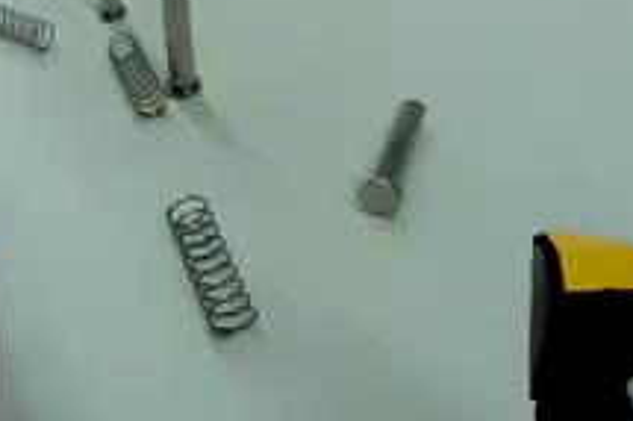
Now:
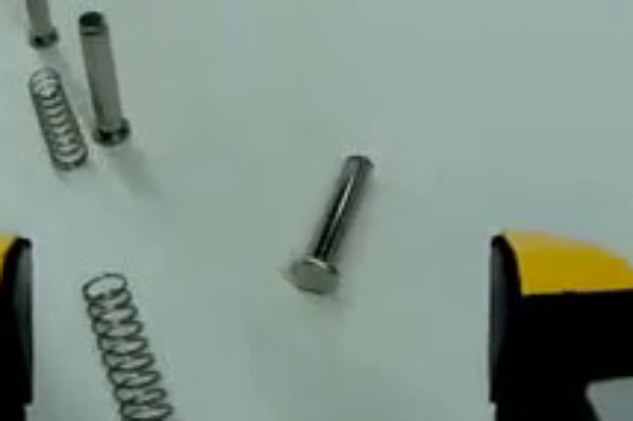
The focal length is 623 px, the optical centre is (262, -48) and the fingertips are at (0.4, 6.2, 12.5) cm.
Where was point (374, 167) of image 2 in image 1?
[426, 113]
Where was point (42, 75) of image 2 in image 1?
[119, 38]
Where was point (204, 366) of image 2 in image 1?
[279, 283]
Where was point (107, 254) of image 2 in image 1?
[186, 188]
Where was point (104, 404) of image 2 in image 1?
[183, 320]
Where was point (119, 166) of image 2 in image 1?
[192, 117]
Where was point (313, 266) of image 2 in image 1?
[379, 185]
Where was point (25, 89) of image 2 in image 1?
[102, 52]
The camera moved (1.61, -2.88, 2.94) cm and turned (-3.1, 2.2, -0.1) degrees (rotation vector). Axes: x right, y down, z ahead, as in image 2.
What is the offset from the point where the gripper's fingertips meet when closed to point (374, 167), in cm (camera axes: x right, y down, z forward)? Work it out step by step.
Match in image 1: (426, 113)
Lens distortion: significant, but it mostly cancels in the depth
Corrected for the turn = (426, 113) rotated by (3.1, -2.2, 0.1) degrees = (399, 76)
Shift in y = 76 - 167 = -91 px
Pixels from centre = 76 - (-48) = 124 px
Depth = (focal length · move down - pixels from centre · move ahead) / shift = (623 · (-2.88) - 124 · 2.94) / (-91) = (-1794.24 - 364.56) / (-91) = -2158.8 / (-91) = 23.7 cm
Right of the camera ≈ 4.5 cm
Down from the camera ≈ 8.6 cm
From the fingertips = (right, down, depth) - fingertips = (4.5, 8.6, 23.7) - (0.4, 6.2, 12.5) = (4.1, 2.4, 11.2) cm
Between the fingers? no
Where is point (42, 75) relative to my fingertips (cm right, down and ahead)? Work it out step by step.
Match in image 1: (119, 38)
Lens distortion: significant, but it mostly cancels in the depth
Corrected for the turn = (119, 38) rotated by (3.1, -2.2, 0.1) degrees = (94, 4)
Shift in y = 4 - 75 = -71 px
Pixels from centre = 4 - (-48) = 52 px
Depth = (focal length · move down - pixels from centre · move ahead) / shift = (623 · (-2.88) - 52 · 2.94) / (-71) = (-1794.24 - 152.88) / (-71) = -1947.12 / (-71) = 27.4 cm
Right of the camera ≈ -10.2 cm
Down from the camera ≈ 5.7 cm
From the fingertips = (right, down, depth) - fingertips = (-10.2, 5.7, 27.4) - (0.4, 6.2, 12.5) = (-10.6, -0.5, 14.9) cm
Between the fingers? no
